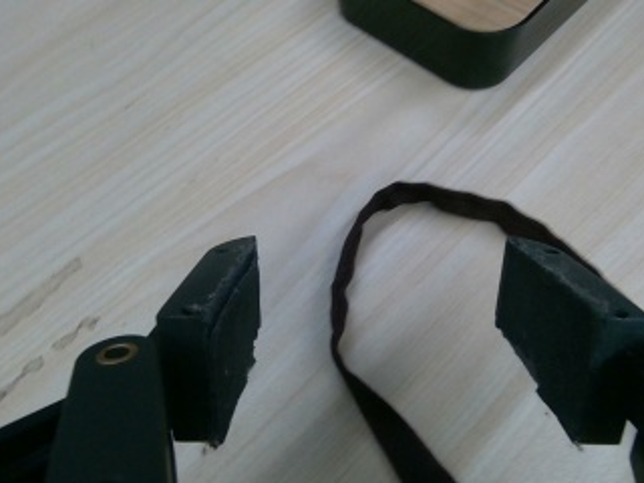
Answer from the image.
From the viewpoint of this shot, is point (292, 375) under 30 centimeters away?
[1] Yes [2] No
[1] Yes
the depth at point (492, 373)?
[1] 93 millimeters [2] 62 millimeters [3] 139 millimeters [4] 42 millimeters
[3] 139 millimeters
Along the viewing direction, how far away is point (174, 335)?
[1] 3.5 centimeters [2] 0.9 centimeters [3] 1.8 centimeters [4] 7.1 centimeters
[4] 7.1 centimeters
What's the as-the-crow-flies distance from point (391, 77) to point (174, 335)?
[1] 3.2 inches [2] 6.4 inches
[2] 6.4 inches
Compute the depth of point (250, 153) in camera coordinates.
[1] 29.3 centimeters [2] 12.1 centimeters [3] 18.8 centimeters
[3] 18.8 centimeters
